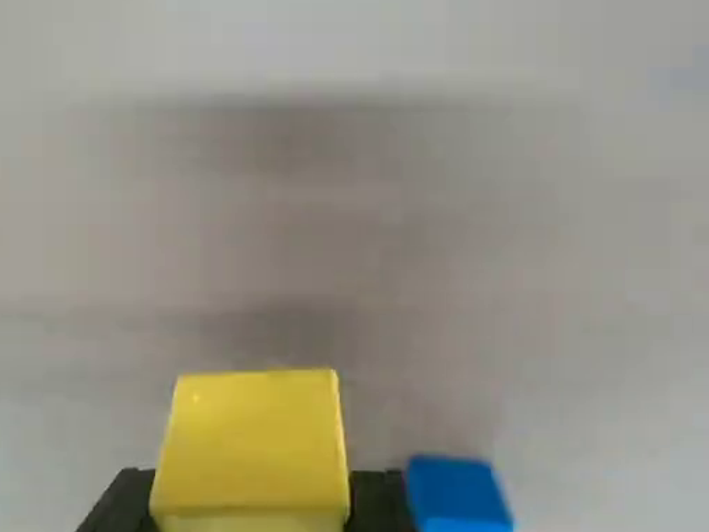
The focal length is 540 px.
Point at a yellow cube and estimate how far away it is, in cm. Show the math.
Pixel: (255, 461)
Edge pixels: (153, 485), (348, 485)
Size in pixels = 348 - 153 = 195 px
Actual size ≈ 4.5 cm
Distance from the camera = focal length × actual size / size in pixels = 540 × 4.5 / 195 = 12.5 cm
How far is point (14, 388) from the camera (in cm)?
30.4
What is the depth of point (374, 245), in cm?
25.9
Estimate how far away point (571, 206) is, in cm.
24.9
